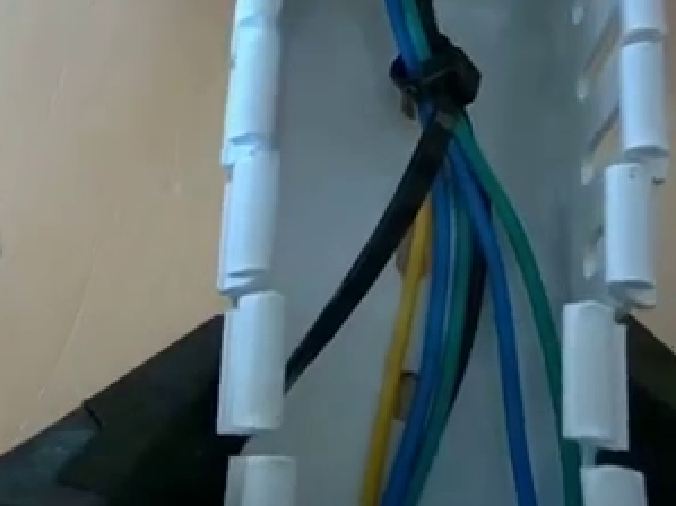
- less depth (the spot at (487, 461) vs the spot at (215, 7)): spot at (487, 461)
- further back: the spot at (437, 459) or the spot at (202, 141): spot at (202, 141)
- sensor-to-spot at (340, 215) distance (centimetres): 13
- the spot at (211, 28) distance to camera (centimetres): 15
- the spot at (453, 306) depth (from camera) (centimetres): 11
